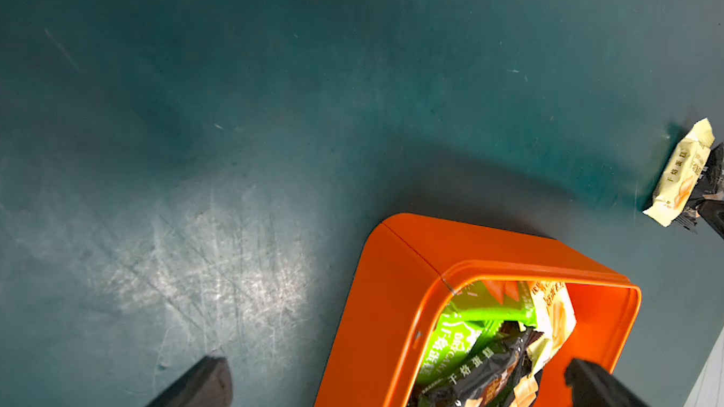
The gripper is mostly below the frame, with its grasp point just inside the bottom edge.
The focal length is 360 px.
With the gripper as reference, the pale yellow packet near x=687, y=160 sits to the right.
Ignoring sideways offset, the pale yellow packet near x=687, y=160 is ahead of the fingertips along the gripper's axis by 22.0 centimeters.
